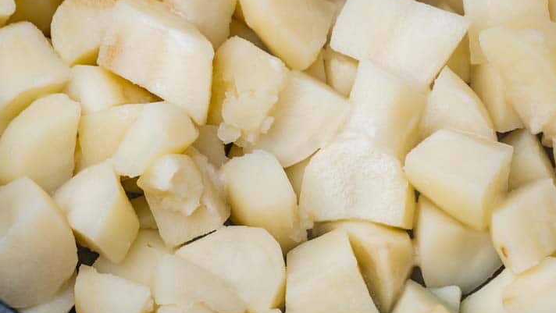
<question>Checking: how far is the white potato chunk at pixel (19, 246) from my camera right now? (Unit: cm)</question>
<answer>~38.4 cm.</answer>
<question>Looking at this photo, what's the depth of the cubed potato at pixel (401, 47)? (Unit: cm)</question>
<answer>~43.2 cm.</answer>
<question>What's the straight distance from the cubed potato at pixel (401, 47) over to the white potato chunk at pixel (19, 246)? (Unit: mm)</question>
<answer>~130 mm.</answer>
